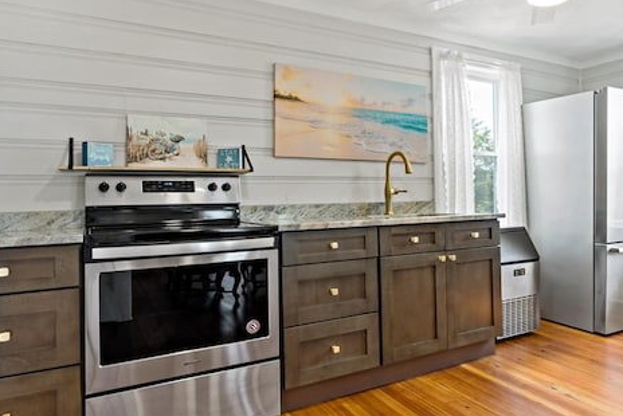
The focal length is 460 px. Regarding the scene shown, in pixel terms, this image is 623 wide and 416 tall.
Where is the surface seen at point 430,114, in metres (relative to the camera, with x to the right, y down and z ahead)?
(0.96, -0.75, 3.63)

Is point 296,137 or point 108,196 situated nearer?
point 108,196

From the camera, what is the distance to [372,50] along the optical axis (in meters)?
3.40

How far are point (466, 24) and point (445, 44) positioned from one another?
22 cm

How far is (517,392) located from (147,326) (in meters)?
1.96

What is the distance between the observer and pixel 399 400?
239 centimetres

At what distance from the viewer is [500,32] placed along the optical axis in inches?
148

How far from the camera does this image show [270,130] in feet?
9.92

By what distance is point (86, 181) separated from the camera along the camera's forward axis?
8.11 feet

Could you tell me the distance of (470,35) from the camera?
3.82 m

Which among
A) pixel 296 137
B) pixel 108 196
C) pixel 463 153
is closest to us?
pixel 108 196

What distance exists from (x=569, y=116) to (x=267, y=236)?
2819 mm

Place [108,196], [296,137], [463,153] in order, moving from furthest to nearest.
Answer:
1. [463,153]
2. [296,137]
3. [108,196]

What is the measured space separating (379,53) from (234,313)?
226 cm

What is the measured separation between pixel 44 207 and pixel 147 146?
600mm

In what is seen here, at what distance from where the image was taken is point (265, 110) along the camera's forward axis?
3.01 m

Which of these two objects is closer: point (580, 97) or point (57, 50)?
point (57, 50)

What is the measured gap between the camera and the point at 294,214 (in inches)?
121

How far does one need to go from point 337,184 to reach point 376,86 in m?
0.80

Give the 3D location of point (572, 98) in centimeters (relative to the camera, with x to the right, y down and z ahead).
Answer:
(211, -88, 358)

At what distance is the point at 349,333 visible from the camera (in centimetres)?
245

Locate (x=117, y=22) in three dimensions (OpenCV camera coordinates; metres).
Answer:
(-1.07, -1.03, 2.65)

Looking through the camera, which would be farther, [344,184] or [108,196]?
[344,184]
